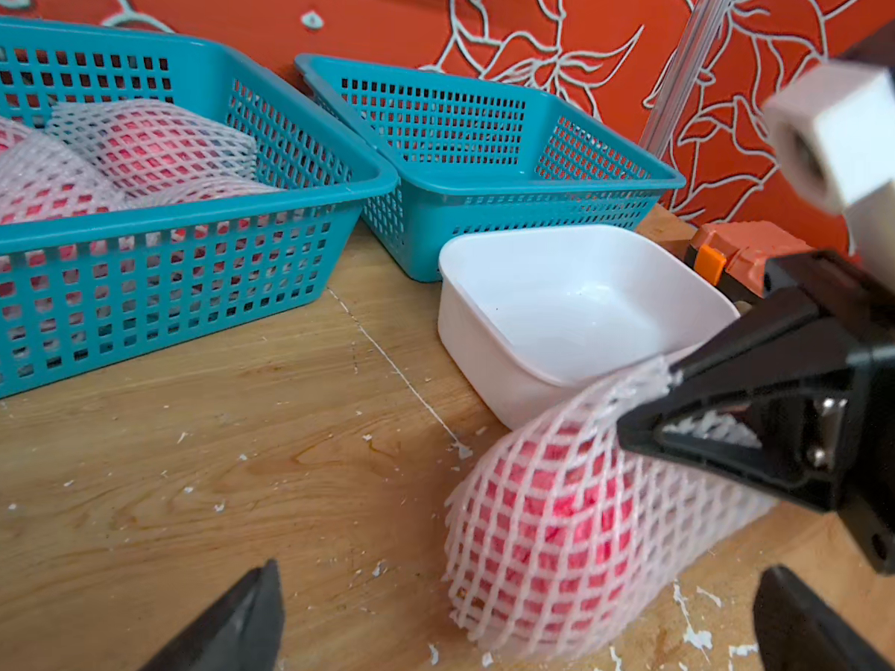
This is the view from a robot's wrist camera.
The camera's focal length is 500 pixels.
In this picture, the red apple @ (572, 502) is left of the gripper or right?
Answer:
Right
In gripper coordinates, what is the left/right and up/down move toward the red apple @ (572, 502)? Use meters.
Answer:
Right by 0.017 meters; down by 0.046 meters
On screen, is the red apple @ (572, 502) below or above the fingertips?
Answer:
Above
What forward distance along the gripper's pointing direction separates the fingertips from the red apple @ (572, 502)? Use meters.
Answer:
0.063 meters
